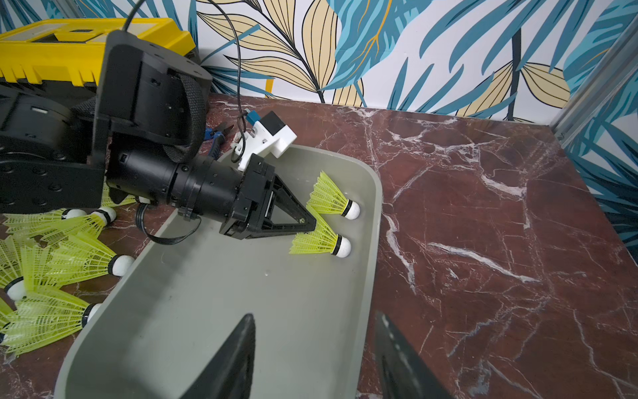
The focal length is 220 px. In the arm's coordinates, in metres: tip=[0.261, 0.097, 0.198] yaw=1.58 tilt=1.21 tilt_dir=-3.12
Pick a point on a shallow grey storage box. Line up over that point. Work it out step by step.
Shallow grey storage box: at (376, 221)
Going straight down, the gripper lands at: (321, 379)
Error right in the image ~ 0.069 m
Error up in the image ~ 0.136 m
Image right, in the arm's axes = (cos(yaw), sin(yaw)) = (cos(1.58), sin(1.58)) = (-0.009, 1.000)
Image up, in the arm's axes = (-sin(yaw), cos(yaw)) = (-1.000, -0.009)
Move = error right * image right + error up * image up = 0.069 * (-0.009, 1.000) + 0.136 * (-1.000, -0.009) = (-0.137, 0.068) m
New position = tip + move = (0.261, 0.097) + (-0.137, 0.068) = (0.124, 0.165) m
Length of the move = sqrt((-0.137)**2 + 0.068**2) = 0.153 m
Lined up before moving (within 0.02 m)? 0.153 >= 0.02, so no
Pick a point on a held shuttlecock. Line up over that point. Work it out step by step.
Held shuttlecock: at (319, 242)
Going straight down, the gripper lands at: (321, 379)
Error right in the image ~ 0.000 m
Error up in the image ~ 0.127 m
Image right, in the arm's axes = (cos(yaw), sin(yaw)) = (cos(1.58), sin(1.58)) = (-0.009, 1.000)
Image up, in the arm's axes = (-sin(yaw), cos(yaw)) = (-1.000, -0.009)
Move = error right * image right + error up * image up = 0.000 * (-0.009, 1.000) + 0.127 * (-1.000, -0.009) = (-0.127, -0.001) m
New position = tip + move = (0.261, 0.097) + (-0.127, -0.001) = (0.134, 0.096) m
Length of the move = sqrt((-0.127)**2 + (-0.001)**2) = 0.127 m
Lined up before moving (within 0.02 m)? 0.127 >= 0.02, so no
